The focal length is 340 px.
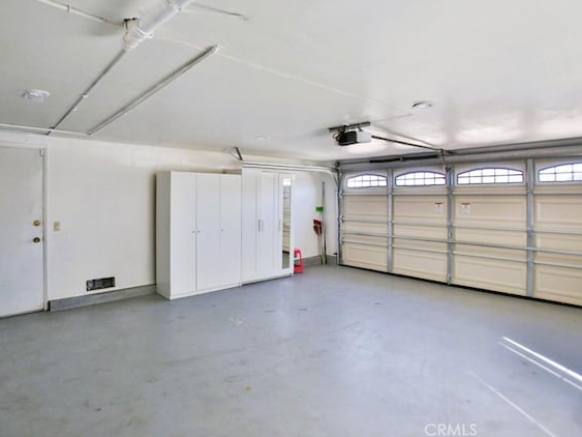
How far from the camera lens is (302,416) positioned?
2.36 meters

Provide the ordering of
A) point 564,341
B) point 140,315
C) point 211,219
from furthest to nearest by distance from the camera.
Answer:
point 211,219
point 140,315
point 564,341

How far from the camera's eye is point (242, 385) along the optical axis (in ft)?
9.01

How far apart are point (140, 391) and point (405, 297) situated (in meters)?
3.90

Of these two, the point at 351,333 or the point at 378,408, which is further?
the point at 351,333

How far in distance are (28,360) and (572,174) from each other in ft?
22.2

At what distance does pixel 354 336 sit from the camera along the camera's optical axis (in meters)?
3.75

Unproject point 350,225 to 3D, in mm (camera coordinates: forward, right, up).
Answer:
(7601, 1317, -148)

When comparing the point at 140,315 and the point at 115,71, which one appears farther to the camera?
the point at 140,315

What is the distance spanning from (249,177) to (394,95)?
3.43m

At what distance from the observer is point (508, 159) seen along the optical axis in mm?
5248

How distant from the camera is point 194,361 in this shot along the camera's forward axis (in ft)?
10.2

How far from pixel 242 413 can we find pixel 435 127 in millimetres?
3454

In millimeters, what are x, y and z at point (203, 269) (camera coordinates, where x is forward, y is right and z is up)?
(5274, -1353, -786)

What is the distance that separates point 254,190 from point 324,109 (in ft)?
9.55

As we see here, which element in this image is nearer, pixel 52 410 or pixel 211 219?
pixel 52 410

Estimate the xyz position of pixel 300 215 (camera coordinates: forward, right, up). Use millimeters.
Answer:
(7444, 197, 56)

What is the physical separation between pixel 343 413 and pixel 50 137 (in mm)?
4657

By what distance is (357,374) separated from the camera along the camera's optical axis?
2.94m

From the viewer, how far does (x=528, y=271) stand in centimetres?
517

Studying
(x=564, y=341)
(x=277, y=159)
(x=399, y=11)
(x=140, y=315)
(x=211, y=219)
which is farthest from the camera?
(x=277, y=159)

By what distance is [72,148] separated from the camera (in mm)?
4554

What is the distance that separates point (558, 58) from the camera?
6.59 feet
